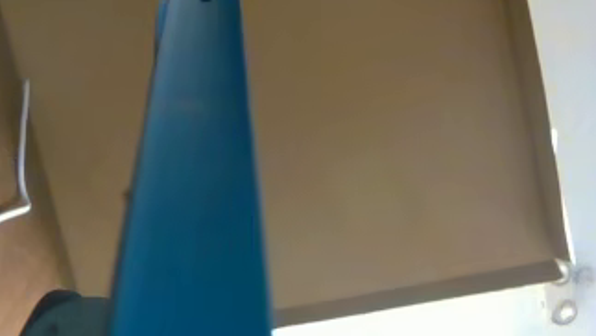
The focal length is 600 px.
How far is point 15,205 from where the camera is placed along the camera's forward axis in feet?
2.402

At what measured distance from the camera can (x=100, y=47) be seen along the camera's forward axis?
0.872 metres

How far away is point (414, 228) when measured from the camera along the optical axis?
98.8 cm

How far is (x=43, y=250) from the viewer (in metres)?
0.817

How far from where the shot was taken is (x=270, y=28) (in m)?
0.894

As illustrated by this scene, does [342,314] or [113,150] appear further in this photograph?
[342,314]

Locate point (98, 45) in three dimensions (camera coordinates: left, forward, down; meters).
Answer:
(0.303, 0.871, -0.186)

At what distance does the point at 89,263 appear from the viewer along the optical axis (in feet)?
3.109

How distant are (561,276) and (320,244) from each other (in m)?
0.382

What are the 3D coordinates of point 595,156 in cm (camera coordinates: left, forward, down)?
(-125.6, 278.7, -6.1)

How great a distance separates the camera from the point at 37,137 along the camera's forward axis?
0.890 meters

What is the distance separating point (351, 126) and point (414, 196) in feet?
0.489

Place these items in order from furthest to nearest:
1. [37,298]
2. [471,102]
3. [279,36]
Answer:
[471,102] → [279,36] → [37,298]

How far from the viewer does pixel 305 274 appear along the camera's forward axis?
98.9cm

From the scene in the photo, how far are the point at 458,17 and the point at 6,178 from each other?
68.4 centimetres

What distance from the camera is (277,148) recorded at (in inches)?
36.85

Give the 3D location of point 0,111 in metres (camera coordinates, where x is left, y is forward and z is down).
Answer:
(0.395, 0.746, -0.073)

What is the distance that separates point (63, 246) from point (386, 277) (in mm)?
517

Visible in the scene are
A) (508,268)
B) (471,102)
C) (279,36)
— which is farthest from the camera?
(508,268)

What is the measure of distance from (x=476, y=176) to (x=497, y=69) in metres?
0.166

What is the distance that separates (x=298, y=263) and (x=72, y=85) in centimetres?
45.2

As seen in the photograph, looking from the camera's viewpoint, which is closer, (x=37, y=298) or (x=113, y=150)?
(x=37, y=298)

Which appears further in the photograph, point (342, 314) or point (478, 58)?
point (342, 314)
